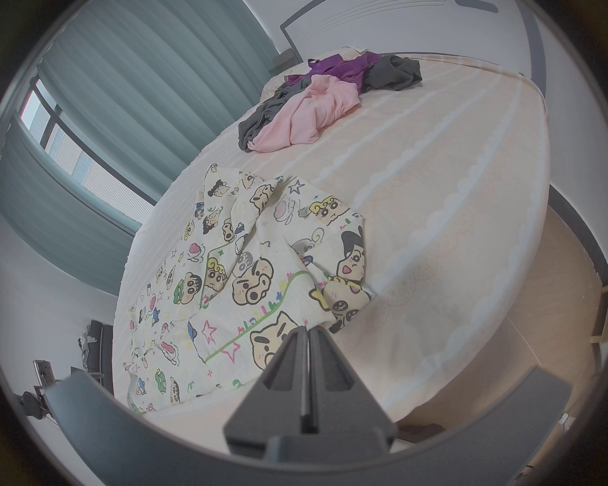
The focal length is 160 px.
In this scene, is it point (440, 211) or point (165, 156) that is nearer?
point (440, 211)

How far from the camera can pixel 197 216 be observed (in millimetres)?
325

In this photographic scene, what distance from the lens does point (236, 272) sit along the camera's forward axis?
205 mm

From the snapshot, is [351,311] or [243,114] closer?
[351,311]

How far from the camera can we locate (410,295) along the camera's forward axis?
10.7 centimetres

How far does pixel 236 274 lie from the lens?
8.05 inches

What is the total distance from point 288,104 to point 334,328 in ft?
1.28

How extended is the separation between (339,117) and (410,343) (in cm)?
38.2

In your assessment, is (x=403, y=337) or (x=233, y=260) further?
(x=233, y=260)

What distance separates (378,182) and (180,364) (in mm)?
348

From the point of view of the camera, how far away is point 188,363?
0.497 ft

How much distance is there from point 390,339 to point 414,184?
148 mm

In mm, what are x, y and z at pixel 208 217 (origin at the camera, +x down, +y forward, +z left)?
(-51, 295, 188)

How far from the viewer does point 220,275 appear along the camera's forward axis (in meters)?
0.21

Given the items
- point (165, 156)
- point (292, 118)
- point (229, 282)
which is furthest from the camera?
point (165, 156)

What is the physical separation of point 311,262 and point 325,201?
0.275 ft

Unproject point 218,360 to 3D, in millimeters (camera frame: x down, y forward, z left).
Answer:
(107, 119, 77)

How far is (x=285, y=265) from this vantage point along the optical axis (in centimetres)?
12.1

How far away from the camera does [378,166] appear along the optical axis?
178 mm

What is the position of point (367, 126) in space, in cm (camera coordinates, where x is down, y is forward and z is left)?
(-19.7, 22.9, -10.9)

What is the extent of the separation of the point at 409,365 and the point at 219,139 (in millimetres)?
1152

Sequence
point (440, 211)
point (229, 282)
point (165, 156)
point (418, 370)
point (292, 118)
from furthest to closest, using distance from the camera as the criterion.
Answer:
point (165, 156), point (292, 118), point (229, 282), point (440, 211), point (418, 370)

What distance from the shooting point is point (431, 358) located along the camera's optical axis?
3.19 inches
